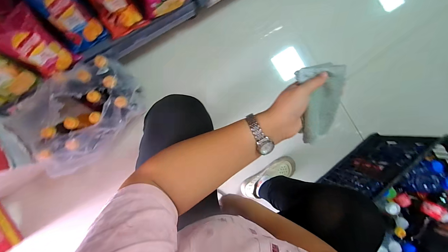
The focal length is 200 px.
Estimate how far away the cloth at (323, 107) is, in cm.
35.4
